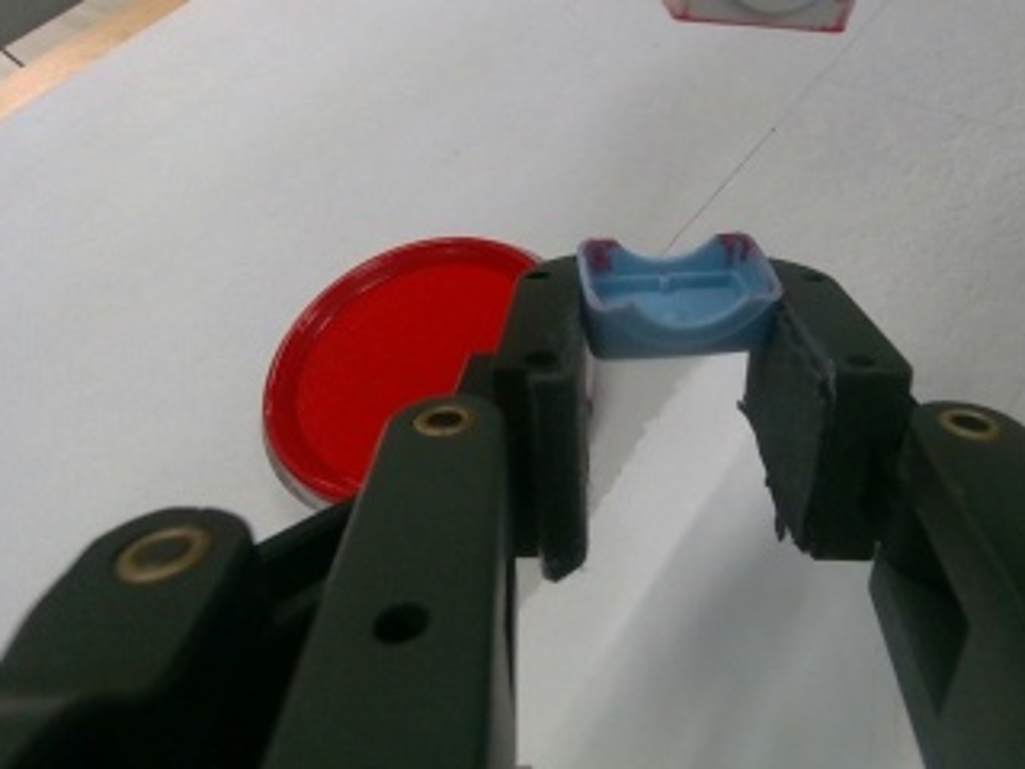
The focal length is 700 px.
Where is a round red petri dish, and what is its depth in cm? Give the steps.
Pixel: (408, 315)
Edges: (272, 459), (485, 241)
Size in pixels = sqrt((485 - 272)**2 + (459 - 241)**2) = 305 px
True size ~ 7.2 cm
Depth = focal length * true size / size in pixels = 700 * 7.2 / 305 = 16.5 cm
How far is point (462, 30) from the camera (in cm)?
26.9
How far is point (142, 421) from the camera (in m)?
0.186
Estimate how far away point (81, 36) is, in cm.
37.2
